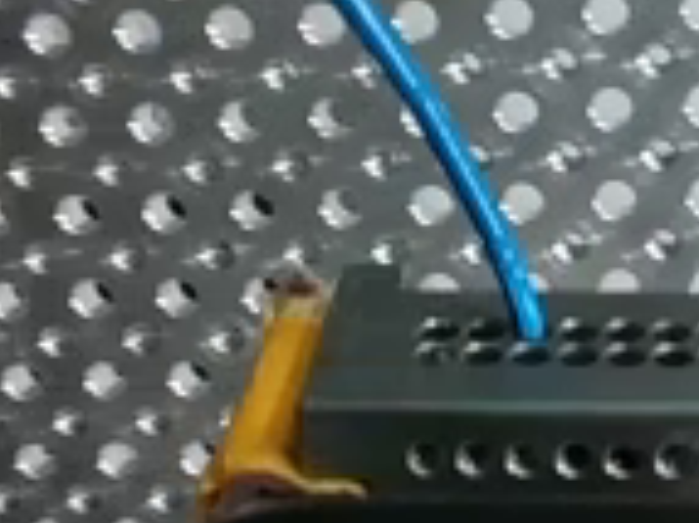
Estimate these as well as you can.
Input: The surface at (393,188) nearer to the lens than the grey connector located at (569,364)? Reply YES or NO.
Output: NO
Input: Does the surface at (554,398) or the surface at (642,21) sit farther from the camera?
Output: surface at (642,21)
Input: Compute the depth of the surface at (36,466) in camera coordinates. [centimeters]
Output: 36.8
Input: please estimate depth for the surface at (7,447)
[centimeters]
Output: 36.6
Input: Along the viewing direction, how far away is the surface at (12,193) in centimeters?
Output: 34.5
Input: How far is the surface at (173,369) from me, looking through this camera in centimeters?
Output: 35.1
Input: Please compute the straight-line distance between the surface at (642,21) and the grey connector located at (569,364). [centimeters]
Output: 20.3
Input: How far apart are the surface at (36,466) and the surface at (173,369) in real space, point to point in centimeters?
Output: 4.5
